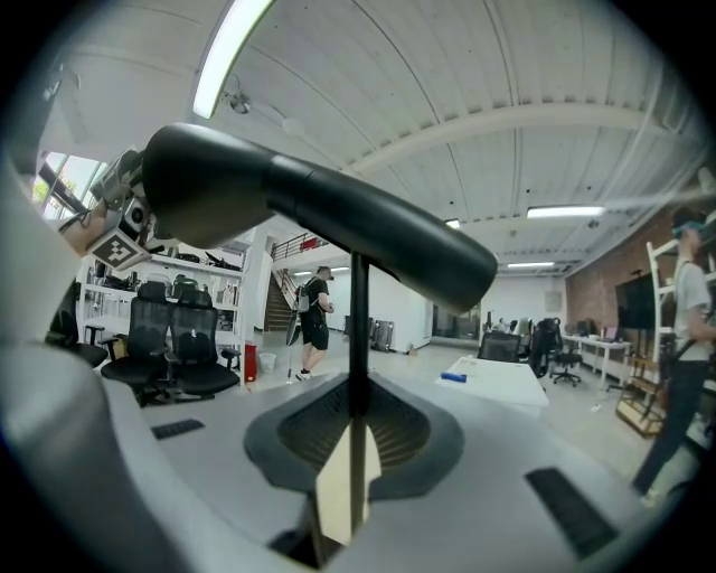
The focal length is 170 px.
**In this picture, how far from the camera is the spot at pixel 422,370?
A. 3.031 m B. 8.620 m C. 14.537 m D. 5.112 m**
A

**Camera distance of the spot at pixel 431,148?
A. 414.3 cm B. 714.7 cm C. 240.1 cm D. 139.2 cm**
D

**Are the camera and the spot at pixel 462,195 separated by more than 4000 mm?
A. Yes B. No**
B

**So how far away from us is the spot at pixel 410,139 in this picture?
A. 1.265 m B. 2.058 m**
A

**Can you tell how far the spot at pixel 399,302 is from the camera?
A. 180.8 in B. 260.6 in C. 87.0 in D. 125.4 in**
A

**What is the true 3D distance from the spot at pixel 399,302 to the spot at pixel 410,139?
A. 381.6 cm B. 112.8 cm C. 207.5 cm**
A

